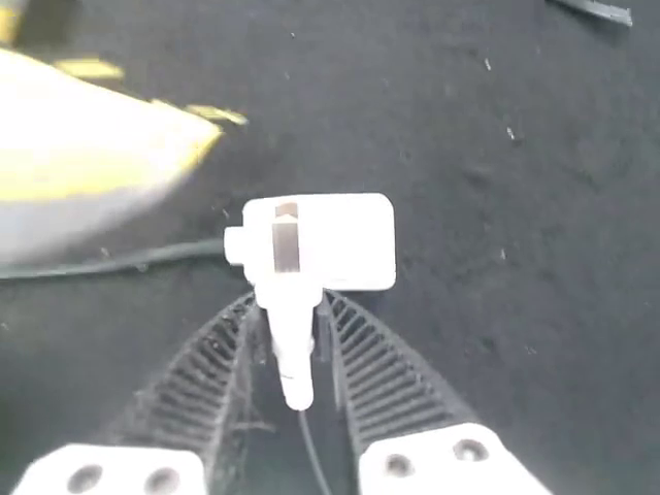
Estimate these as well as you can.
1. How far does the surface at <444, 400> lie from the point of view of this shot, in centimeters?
8.7 cm
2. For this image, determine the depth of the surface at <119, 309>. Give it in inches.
6.5 in
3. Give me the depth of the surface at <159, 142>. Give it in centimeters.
7.6 cm
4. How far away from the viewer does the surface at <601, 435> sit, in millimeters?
171 mm
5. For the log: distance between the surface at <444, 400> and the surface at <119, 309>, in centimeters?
12.2 cm
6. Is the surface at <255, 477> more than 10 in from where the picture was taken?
nope
